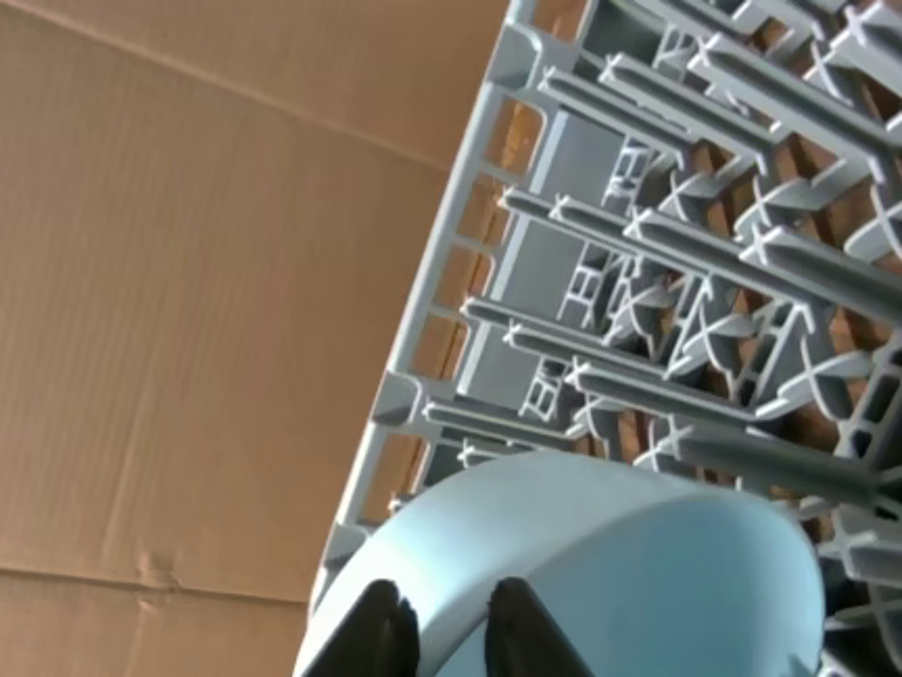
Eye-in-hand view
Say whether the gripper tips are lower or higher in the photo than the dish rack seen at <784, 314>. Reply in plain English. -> The gripper tips are lower in the photo.
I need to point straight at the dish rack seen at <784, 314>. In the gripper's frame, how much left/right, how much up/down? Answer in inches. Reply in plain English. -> The alignment correction needed for the dish rack seen at <784, 314> in gripper coordinates is 5.3 inches to the right and 0.9 inches down.
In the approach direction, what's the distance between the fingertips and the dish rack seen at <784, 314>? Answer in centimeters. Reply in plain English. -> The approach depth from the fingertips to the dish rack seen at <784, 314> is about 17.9 centimeters.
